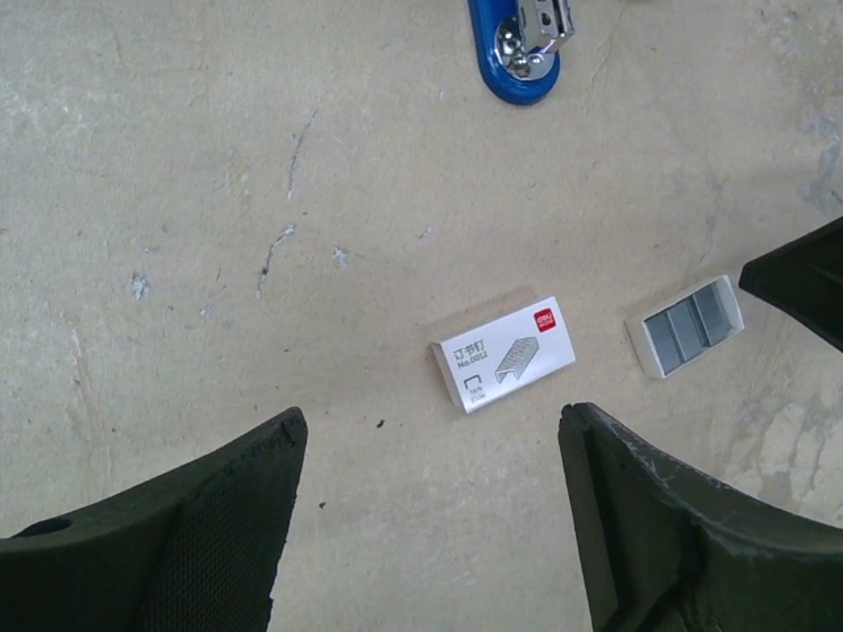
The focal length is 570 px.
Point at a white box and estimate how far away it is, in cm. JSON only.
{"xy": [505, 353], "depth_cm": 23.1}
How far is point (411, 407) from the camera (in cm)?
23.4
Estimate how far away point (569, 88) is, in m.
0.258
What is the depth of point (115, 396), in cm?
19.6
